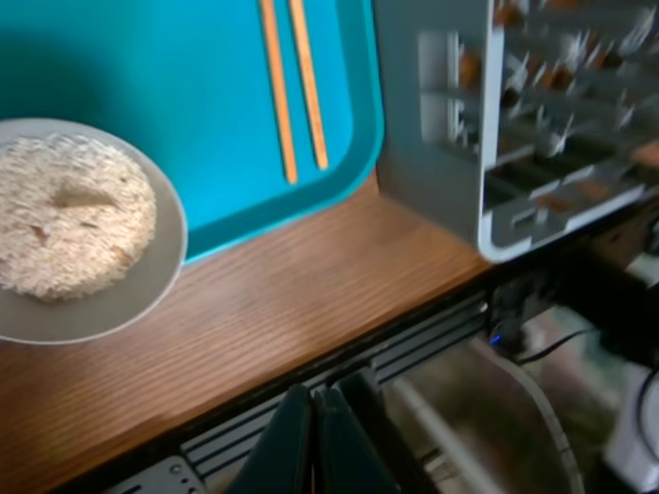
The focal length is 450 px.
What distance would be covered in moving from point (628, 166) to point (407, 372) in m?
0.255

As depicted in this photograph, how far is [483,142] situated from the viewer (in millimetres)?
225

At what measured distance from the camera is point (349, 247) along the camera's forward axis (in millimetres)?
355

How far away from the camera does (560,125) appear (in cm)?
28.0

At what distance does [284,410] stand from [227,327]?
271 mm

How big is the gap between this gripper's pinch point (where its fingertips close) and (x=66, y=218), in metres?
0.197

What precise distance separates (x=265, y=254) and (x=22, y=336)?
156 mm

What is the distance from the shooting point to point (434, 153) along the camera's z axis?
265 millimetres

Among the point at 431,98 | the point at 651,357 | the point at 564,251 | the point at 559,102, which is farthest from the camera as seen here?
the point at 564,251

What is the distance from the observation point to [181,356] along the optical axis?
0.332m

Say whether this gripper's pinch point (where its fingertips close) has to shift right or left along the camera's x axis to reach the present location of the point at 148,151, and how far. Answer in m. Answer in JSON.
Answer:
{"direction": "left", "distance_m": 0.099}

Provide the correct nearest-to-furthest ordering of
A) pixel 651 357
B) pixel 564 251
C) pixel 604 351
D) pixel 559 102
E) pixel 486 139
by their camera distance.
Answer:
pixel 486 139, pixel 559 102, pixel 651 357, pixel 604 351, pixel 564 251

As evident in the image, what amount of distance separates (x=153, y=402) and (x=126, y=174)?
0.190 meters

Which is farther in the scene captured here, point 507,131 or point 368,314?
point 368,314

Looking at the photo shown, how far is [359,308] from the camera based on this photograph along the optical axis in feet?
1.286

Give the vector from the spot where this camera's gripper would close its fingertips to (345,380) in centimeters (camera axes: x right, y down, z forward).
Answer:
(1.8, 8.5, 30.0)

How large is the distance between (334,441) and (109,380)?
0.300 metres

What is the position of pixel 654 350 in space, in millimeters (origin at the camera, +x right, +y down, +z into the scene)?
(253, 81, 352)

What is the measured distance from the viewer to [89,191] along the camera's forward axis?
0.235 meters

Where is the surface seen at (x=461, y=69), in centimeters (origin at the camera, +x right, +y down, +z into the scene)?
(6.8, -9.2, 23.2)

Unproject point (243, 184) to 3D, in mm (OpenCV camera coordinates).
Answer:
(-56, -40, 286)

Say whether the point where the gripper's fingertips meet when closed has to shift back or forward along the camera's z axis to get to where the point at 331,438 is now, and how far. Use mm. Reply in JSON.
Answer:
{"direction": "back", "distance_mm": 26}

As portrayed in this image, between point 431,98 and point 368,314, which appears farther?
point 368,314

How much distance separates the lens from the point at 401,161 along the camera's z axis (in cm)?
29.9

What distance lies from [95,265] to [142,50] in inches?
4.75

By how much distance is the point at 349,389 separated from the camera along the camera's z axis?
39.6 cm

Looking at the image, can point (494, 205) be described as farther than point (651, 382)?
No
